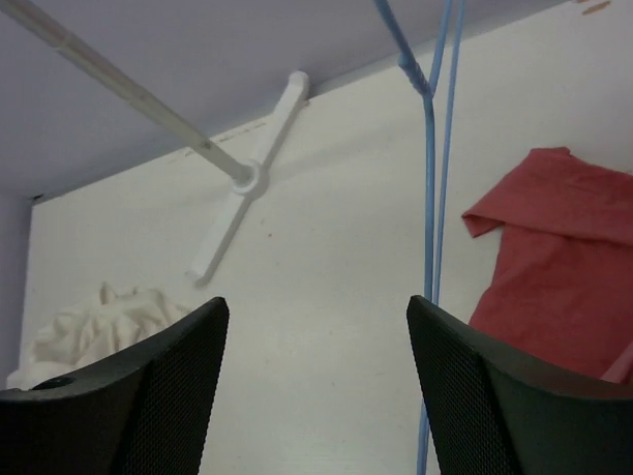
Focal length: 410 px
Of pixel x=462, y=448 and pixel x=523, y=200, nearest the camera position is pixel x=462, y=448.
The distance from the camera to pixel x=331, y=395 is 52 centimetres.
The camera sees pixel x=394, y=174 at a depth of 56 centimetres.
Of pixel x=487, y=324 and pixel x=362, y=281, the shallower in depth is pixel x=487, y=324.
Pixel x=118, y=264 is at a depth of 73 centimetres.
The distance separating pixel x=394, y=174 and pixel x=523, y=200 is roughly 17 centimetres.
